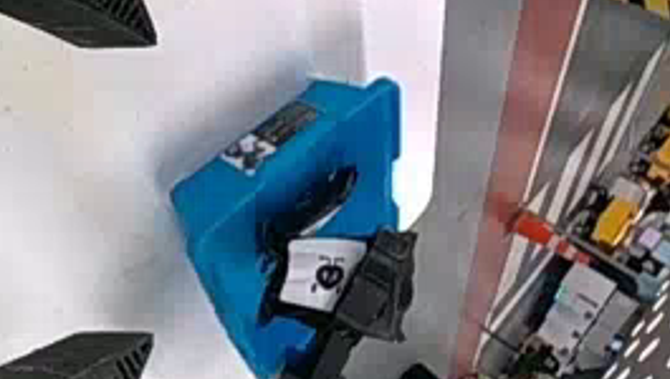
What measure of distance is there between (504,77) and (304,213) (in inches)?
107.47

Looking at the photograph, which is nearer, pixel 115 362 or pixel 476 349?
pixel 115 362

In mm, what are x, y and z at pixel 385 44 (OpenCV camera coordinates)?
(53, -153, 576)

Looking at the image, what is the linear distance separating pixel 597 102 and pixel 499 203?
167.4 cm

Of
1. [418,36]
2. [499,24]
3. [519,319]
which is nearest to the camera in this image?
[418,36]

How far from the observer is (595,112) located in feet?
16.882

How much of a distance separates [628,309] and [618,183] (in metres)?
2.030

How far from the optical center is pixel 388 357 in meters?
4.082

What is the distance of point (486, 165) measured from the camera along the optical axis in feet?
11.728

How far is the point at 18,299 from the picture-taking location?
1.285 ft

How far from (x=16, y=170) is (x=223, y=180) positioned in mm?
142

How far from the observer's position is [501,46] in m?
2.787

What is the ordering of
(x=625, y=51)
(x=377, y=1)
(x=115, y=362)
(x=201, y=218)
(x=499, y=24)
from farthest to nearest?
(x=625, y=51), (x=499, y=24), (x=377, y=1), (x=201, y=218), (x=115, y=362)

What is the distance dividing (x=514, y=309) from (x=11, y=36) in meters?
7.292

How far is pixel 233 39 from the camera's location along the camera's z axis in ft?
1.380

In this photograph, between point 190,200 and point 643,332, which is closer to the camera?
point 190,200

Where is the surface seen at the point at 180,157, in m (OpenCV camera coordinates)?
(-0.123, -0.025, 0.441)

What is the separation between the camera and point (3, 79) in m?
0.309

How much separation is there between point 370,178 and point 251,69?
199 millimetres

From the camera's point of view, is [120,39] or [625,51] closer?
[120,39]

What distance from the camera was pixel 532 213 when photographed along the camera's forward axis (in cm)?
486.6

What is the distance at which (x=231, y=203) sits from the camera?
16.02 inches

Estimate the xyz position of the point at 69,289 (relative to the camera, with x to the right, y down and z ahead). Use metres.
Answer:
(-0.203, 0.077, 0.422)
